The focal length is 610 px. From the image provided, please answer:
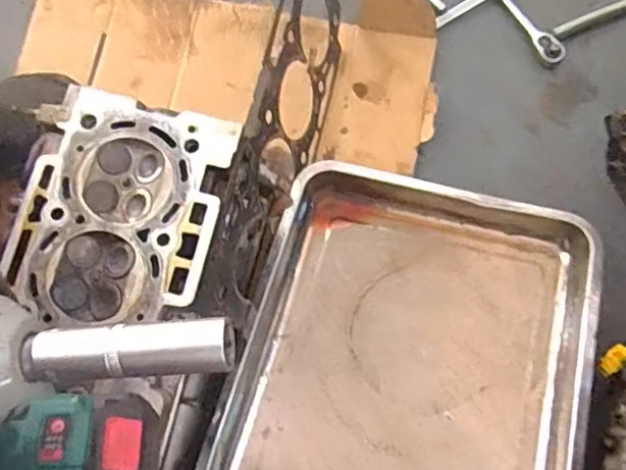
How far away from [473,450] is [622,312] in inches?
11.69

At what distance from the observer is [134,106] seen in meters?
0.591

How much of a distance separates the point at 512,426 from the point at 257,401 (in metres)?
0.268

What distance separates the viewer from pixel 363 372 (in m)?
0.664

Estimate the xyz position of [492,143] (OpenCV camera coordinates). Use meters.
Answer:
(0.236, -0.120, 0.809)

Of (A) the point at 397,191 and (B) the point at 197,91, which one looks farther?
(B) the point at 197,91

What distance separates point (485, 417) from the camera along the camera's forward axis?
634 millimetres

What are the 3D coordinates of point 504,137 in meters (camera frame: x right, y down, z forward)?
(0.250, -0.127, 0.806)

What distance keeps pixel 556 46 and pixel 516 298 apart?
1.101ft

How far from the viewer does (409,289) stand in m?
0.699

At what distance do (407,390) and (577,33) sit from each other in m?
0.518

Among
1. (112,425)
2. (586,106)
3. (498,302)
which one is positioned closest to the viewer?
(112,425)

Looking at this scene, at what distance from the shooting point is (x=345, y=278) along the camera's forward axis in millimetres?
709

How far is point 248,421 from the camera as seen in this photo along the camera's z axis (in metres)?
0.632

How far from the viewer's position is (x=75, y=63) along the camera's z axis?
796 millimetres

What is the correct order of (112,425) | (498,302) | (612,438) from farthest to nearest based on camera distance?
(498,302) → (612,438) → (112,425)

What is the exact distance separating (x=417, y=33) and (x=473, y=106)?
0.122 meters

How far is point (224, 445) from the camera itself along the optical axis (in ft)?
2.038

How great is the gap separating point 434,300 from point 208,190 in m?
0.287

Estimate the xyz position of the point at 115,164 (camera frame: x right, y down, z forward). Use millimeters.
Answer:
(-187, -66, 584)

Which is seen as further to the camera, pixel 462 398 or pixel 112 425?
pixel 462 398

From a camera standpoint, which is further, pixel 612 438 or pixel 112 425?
pixel 612 438

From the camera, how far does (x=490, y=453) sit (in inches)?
24.35
